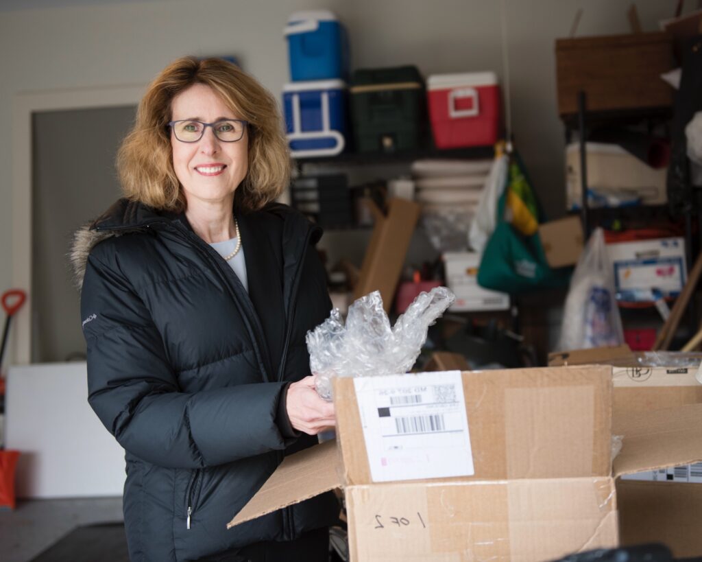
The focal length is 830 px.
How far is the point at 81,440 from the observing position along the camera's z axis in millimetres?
4922

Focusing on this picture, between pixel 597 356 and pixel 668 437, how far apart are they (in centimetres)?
110

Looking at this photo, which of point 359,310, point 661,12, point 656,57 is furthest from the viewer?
point 661,12

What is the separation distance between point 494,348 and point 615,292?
656mm

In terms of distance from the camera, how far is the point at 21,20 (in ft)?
17.5

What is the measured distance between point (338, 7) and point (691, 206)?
7.87ft

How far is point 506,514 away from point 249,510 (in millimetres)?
337

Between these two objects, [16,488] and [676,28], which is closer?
[676,28]

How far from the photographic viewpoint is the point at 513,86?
4914 millimetres

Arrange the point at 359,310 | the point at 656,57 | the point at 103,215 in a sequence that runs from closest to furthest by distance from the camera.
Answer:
the point at 359,310, the point at 103,215, the point at 656,57

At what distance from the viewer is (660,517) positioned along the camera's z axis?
140 centimetres

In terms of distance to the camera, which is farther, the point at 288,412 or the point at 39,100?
the point at 39,100

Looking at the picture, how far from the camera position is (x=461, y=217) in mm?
4570

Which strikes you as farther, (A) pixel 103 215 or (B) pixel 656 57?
(B) pixel 656 57

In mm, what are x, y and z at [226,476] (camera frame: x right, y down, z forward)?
(-219, 345, 1471)

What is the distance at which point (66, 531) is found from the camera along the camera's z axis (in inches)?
165

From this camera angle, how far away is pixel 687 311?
4195 millimetres

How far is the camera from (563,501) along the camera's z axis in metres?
1.00

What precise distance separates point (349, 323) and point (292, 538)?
1.82ft

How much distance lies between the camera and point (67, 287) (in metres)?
5.26

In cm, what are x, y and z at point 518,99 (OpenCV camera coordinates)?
(99, -107, 492)

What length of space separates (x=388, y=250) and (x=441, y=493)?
3469 mm

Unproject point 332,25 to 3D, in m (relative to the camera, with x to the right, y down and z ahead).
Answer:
(-0.10, -1.40, 4.55)
